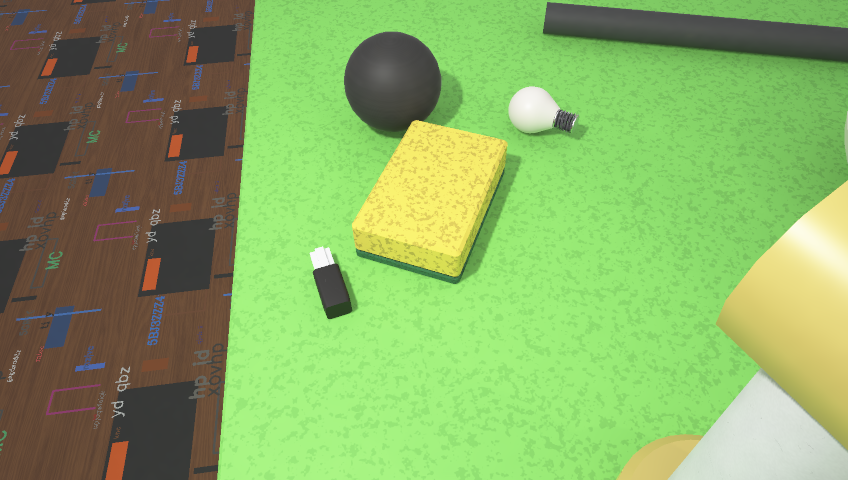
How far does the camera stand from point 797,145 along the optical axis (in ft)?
1.394

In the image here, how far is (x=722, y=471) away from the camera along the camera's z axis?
0.604 feet

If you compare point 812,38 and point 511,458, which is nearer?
point 511,458

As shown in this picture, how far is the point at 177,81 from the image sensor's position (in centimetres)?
159.3

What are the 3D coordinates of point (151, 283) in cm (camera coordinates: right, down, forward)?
(-52.1, 8.3, 118.0)

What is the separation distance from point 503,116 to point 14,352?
104.8 cm

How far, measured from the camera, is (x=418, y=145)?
389mm

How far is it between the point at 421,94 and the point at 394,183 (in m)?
0.071

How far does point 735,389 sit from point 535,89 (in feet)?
0.732

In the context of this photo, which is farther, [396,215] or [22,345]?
[22,345]

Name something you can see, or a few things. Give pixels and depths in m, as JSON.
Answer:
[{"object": "plug", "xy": [330, 284], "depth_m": 0.341}, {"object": "sponge", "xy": [431, 201], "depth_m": 0.358}]

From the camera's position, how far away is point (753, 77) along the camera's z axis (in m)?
0.475

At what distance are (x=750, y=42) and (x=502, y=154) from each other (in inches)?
9.69

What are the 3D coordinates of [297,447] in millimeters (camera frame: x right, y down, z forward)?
(-61, 99, 295)

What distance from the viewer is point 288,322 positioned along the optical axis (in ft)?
1.117

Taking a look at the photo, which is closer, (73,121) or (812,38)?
(812,38)

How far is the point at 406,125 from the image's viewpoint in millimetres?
416

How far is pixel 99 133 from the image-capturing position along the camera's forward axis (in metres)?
1.466
